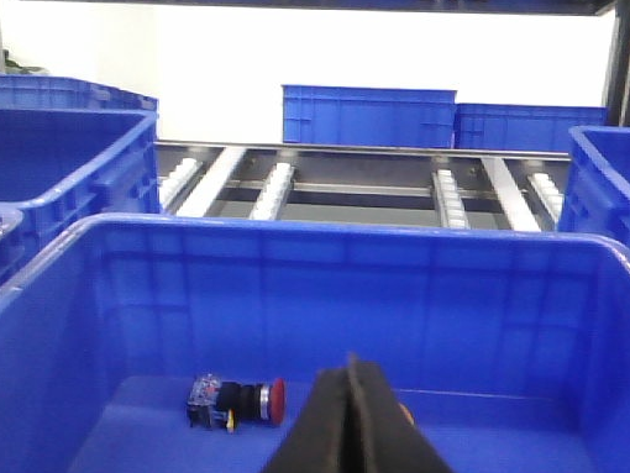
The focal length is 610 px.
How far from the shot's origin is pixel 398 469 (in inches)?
3.03

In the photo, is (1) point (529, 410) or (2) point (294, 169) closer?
(1) point (529, 410)

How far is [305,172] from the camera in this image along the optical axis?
1.16 m

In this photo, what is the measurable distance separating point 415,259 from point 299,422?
406mm

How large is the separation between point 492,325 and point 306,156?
70.7 centimetres

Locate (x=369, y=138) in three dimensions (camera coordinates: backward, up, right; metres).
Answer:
(-1.515, 0.243, 0.137)

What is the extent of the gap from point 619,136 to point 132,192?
0.60 m

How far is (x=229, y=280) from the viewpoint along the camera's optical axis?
0.51m

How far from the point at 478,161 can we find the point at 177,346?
764mm

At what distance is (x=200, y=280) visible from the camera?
1.689 ft

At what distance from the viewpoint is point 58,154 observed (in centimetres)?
82.7

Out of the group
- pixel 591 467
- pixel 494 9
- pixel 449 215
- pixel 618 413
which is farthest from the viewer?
pixel 494 9

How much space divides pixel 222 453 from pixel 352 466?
421mm

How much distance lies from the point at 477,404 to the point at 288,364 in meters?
0.17

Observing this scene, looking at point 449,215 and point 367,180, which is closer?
point 449,215

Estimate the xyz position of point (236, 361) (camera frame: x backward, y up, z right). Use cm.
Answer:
(-54.8, -11.2, -7.0)

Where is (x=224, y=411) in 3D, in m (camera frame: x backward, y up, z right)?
(-0.497, -0.143, -0.074)

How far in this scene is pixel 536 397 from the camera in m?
0.54

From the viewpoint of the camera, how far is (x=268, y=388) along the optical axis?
50.4cm

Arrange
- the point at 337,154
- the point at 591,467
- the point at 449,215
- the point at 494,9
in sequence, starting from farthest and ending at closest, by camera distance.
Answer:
the point at 494,9 > the point at 337,154 > the point at 449,215 > the point at 591,467

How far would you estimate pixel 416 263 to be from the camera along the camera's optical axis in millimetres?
490

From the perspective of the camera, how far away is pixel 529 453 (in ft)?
1.58

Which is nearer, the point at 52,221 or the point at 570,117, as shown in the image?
the point at 52,221
